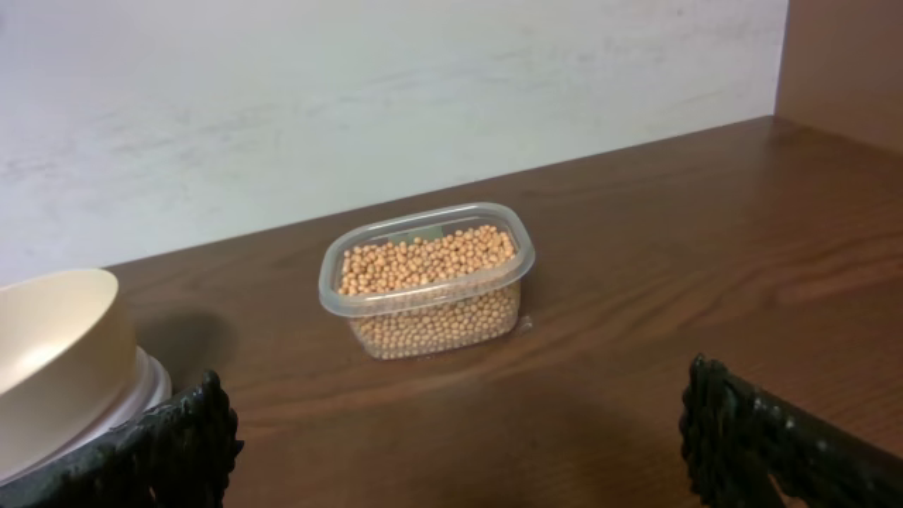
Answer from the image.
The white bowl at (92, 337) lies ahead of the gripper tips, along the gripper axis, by 15.8 cm.
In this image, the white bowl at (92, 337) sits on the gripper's left.
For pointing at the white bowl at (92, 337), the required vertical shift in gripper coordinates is down.
